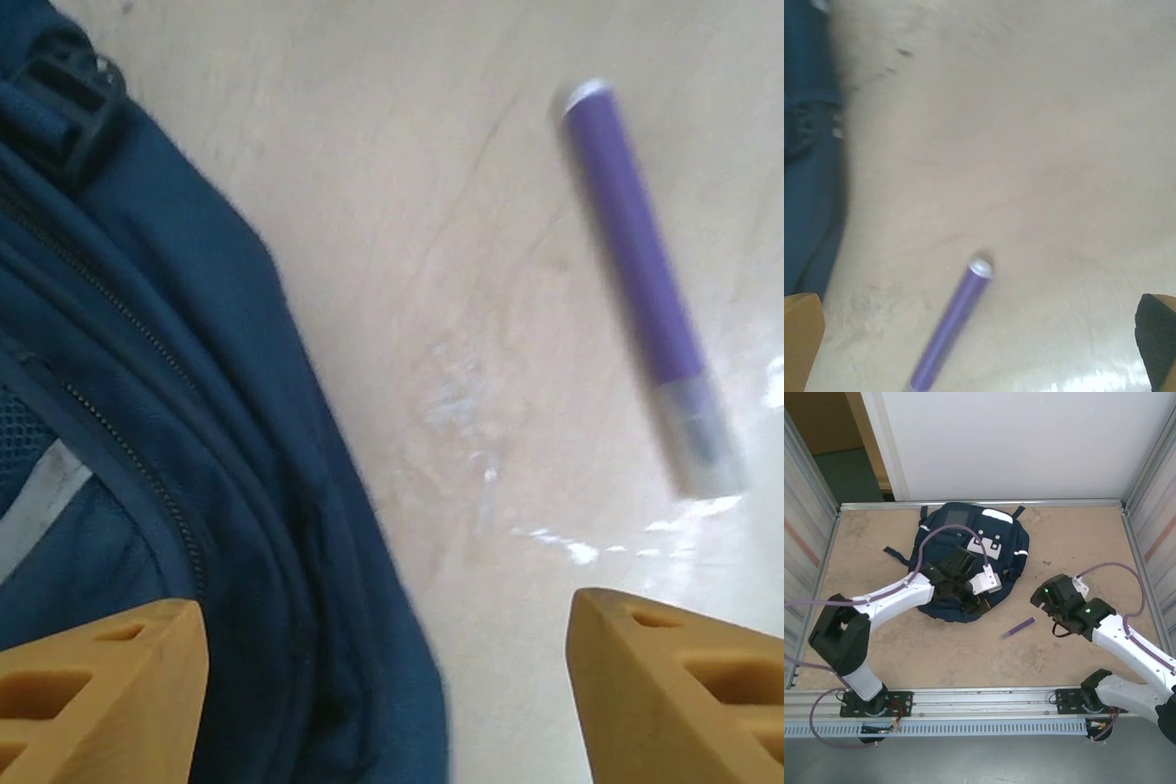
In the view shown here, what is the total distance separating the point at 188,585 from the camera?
135 millimetres

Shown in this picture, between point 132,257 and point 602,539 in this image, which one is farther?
point 602,539

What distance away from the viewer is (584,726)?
0.090m

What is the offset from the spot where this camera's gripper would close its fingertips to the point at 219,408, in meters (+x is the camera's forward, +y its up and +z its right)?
(0.061, 0.029, -0.040)

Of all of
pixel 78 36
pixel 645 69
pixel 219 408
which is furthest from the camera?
pixel 645 69

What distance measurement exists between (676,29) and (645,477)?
0.153 m

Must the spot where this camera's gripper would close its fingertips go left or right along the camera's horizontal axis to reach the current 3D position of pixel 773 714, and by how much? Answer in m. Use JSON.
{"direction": "right", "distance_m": 0.037}

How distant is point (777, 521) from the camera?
19.3cm

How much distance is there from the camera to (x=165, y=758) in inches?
3.11

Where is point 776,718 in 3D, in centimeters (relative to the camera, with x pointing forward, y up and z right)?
(6.0, -3.0, 3.6)

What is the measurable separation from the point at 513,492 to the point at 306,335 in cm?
8.0

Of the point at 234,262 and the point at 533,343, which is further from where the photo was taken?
the point at 533,343

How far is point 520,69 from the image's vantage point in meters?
0.215

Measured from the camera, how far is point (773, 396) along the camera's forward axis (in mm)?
199

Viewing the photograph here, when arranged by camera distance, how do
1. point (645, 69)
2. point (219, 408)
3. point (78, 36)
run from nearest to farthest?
1. point (219, 408)
2. point (78, 36)
3. point (645, 69)

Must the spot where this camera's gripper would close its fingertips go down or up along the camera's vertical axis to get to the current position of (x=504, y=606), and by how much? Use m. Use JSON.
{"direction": "down", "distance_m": 0.030}

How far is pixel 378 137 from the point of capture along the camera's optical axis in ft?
0.694

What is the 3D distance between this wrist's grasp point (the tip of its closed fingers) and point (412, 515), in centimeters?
9.9

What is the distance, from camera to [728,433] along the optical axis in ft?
0.645

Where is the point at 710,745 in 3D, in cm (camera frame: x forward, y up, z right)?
(5.7, -3.1, 2.8)

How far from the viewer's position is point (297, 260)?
0.205m

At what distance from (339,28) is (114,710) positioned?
0.221 metres

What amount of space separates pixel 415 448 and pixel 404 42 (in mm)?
139

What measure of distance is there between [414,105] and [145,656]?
7.58 inches

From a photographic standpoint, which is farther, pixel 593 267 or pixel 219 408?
pixel 593 267

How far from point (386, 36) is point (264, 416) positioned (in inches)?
5.68

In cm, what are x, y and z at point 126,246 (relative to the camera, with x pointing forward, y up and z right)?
(16.4, 3.8, -6.9)
